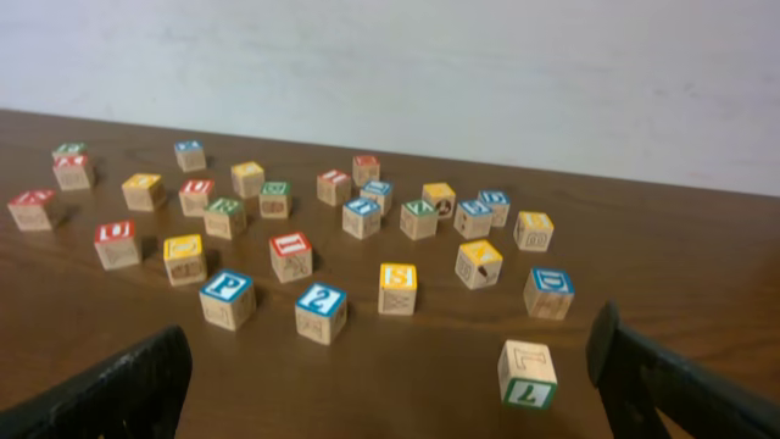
[request] Suppose something hits the yellow block @ (183, 245) on the side opposite the cube @ (527, 371). Does the yellow block @ (183, 245) move left or right in the image?
[reply] right
[request] Answer true or false: in the wrist camera view, the gripper is to the right of the cube @ (527, 371).
[reply] false
[request] If the image were displayed upside down on a monitor, which of the yellow block @ (183, 245) or the cube @ (527, 371) would a viewer see further down the screen?
[reply] the yellow block
